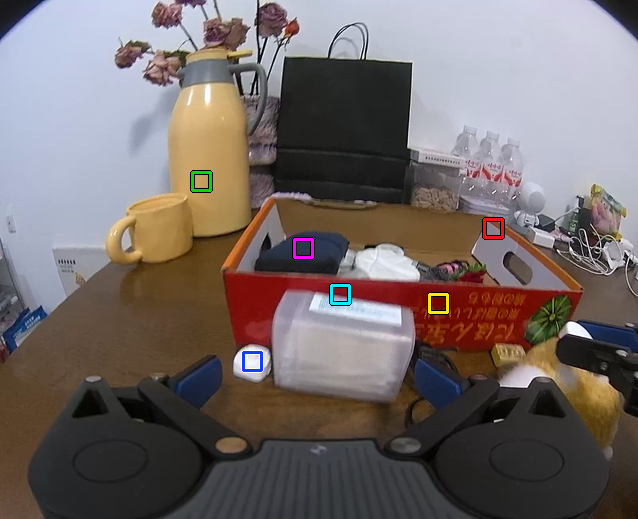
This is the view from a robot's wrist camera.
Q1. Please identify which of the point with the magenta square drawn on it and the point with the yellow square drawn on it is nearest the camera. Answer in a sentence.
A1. Between the point with the magenta square drawn on it and the point with the yellow square drawn on it, the one closer to the camera is the point with the yellow square drawn on it.

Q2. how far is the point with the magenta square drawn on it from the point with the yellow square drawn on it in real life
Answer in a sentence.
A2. From the point with the yellow square drawn on it to the point with the magenta square drawn on it it is 0.127 m.

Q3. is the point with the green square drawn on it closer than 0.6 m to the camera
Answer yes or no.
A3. Yes.

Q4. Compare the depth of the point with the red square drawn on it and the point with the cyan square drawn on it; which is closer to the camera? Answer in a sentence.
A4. In the comparison between the point with the red square drawn on it and the point with the cyan square drawn on it, the closer to the camera is the point with the cyan square drawn on it.

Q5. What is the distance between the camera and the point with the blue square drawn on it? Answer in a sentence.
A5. The photo places the point with the blue square drawn on it at a depth of 0.207 m.

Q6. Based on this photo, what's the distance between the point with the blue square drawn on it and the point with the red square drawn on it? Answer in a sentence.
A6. The estimated distance from the point with the red square drawn on it to the point with the blue square drawn on it is 0.373 m.

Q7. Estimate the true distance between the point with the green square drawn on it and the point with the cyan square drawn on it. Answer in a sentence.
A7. The Euclidean distance from the point with the green square drawn on it to the point with the cyan square drawn on it measures 0.325 m.

